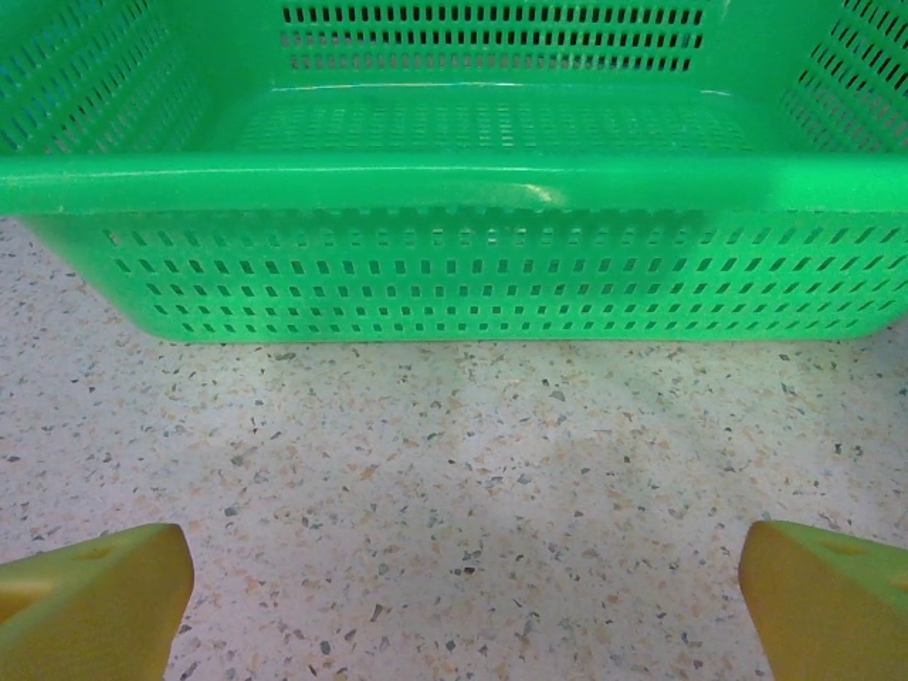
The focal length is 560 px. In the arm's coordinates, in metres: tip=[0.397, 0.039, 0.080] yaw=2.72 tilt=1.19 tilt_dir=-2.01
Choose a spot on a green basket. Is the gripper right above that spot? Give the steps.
Green basket: at (260, 170)
Spot straight below the gripper: (456, 655)
Offset right in the picture: about -0.042 m
Offset up in the picture: about 0.068 m
Picture right, in the arm's axes = (cos(yaw), sin(yaw)) = (cos(2.72), sin(2.72)) = (-0.912, 0.409)
Picture up, in the arm's axes = (-sin(yaw), cos(yaw)) = (-0.409, -0.912)
Move = offset right * picture right + offset up * picture up = -0.042 * (-0.912, 0.409) + 0.068 * (-0.409, -0.912) = (0.010, -0.079) m
New position = tip + move = (0.397, 0.039) + (0.010, -0.079) = (0.407, -0.040) m
Length of the move = sqrt(0.010^2 + (-0.079)^2) = 0.080 m
Lined up (within 0.02 m)? 0.080 >= 0.02, so no
